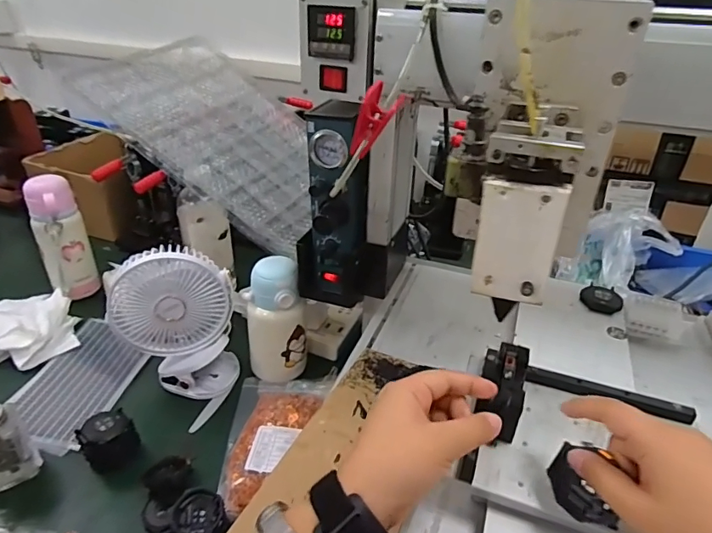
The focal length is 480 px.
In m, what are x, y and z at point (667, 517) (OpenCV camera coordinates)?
(0.176, 0.142, 0.269)

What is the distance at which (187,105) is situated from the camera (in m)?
0.782

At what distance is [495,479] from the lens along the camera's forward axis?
36.6 centimetres

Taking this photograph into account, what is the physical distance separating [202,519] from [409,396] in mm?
278

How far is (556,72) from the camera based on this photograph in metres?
0.358

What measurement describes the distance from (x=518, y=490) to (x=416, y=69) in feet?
1.261

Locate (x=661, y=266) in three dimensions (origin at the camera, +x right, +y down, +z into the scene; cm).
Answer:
(56.9, 0.1, 88.8)

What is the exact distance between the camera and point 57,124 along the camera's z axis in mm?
1308

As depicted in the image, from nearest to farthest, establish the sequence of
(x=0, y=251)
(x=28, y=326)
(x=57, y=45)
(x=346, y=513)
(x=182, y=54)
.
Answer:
(x=346, y=513) → (x=28, y=326) → (x=182, y=54) → (x=0, y=251) → (x=57, y=45)

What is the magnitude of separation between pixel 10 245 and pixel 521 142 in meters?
1.217

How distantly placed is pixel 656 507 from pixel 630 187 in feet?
2.440

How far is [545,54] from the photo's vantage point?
35.4 centimetres

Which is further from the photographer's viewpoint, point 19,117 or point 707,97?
point 19,117

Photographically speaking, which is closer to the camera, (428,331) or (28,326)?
(428,331)

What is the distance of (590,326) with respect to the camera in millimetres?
556

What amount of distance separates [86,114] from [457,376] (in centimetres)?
171.3

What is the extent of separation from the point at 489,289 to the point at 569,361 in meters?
0.211

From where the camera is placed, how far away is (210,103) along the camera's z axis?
82.1cm

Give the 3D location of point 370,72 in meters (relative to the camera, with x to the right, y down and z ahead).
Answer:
(0.015, -0.198, 0.485)

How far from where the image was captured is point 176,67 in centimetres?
82.2

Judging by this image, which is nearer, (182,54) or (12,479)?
(12,479)

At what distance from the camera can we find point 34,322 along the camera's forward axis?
72.9 cm

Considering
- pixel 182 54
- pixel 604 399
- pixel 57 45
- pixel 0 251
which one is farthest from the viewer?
pixel 57 45
